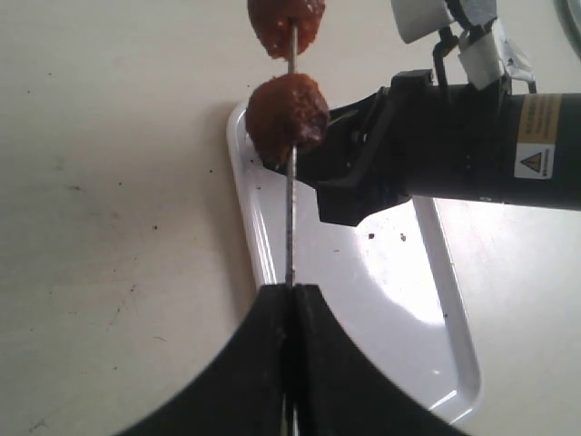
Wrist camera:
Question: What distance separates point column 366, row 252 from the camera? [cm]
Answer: about 34.6cm

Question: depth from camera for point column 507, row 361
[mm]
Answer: about 420mm

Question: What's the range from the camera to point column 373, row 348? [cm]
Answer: about 32.7cm

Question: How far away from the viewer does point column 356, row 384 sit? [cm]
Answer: about 7.2cm

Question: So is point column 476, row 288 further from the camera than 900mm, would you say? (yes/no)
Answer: no

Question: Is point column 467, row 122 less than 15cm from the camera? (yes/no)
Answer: no

